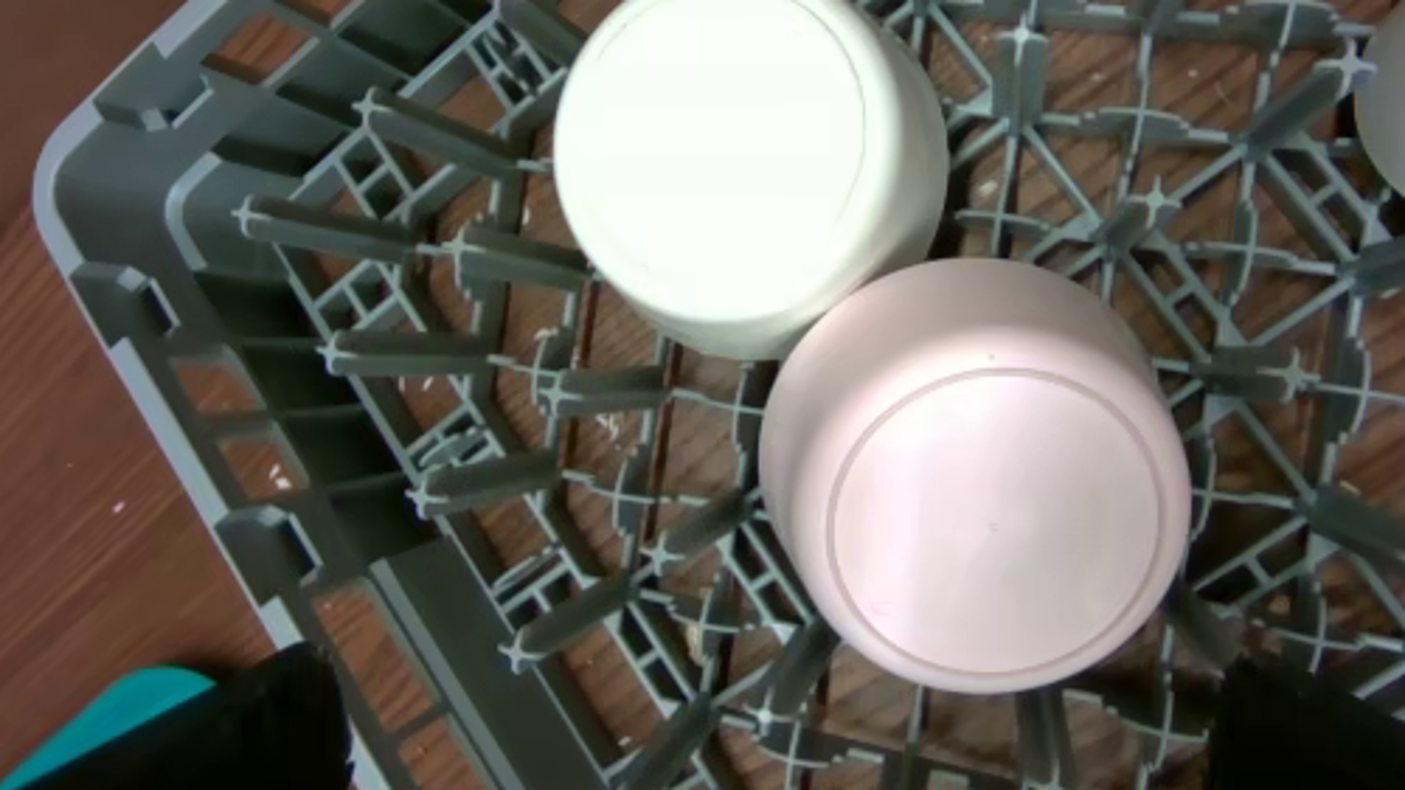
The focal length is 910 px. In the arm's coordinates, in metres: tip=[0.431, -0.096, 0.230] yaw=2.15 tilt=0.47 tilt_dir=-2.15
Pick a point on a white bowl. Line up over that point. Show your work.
White bowl: at (748, 130)
Spot straight below the gripper: (885, 507)
Gap right in the image: about -0.037 m
Gap up in the image: about 0.096 m
Image right, in the arm's axes = (cos(yaw), sin(yaw)) = (cos(2.15), sin(2.15)) = (-0.547, 0.837)
Image up, in the arm's axes = (-sin(yaw), cos(yaw)) = (-0.837, -0.547)
Move = gap right * image right + gap up * image up = -0.037 * (-0.547, 0.837) + 0.096 * (-0.837, -0.547) = (-0.060, -0.083) m
New position = tip + move = (0.431, -0.096) + (-0.060, -0.083) = (0.371, -0.179) m
Length of the move = sqrt((-0.060)^2 + (-0.083)^2) = 0.102 m
Lined up before moving (within 0.02 m)? 0.102 >= 0.02, so no
